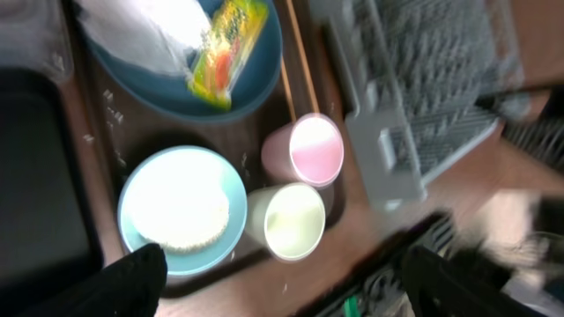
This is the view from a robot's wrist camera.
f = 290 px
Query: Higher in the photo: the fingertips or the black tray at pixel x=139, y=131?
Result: The black tray at pixel x=139, y=131
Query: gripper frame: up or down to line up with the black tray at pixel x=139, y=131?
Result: Down
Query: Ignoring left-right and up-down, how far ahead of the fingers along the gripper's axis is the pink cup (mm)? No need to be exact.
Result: 260 millimetres
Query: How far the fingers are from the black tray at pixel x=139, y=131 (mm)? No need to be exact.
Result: 255 millimetres
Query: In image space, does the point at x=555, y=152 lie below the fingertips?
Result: No
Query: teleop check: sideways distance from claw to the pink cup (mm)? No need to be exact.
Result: Right: 24 millimetres
